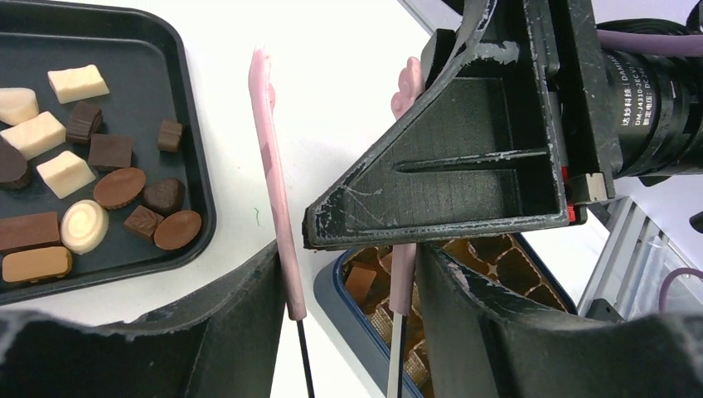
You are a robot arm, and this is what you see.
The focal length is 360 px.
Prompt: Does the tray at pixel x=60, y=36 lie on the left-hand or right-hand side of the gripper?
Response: left

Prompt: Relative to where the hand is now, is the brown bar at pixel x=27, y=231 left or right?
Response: left

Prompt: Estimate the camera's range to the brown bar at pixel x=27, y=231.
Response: 232 millimetres

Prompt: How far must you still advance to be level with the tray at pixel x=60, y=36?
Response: 224 millimetres

